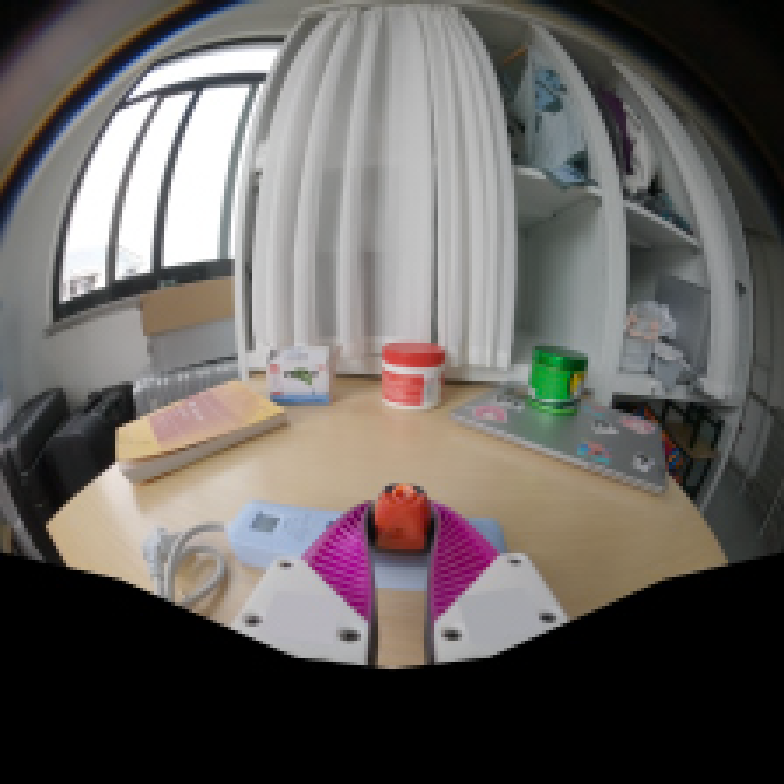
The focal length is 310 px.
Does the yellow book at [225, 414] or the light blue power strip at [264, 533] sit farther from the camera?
The yellow book
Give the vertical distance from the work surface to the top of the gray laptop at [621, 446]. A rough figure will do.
19 millimeters
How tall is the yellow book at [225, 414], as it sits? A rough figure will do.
28 millimeters
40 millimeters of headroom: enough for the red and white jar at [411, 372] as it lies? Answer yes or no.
No
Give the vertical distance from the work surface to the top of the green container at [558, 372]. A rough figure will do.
101 millimeters
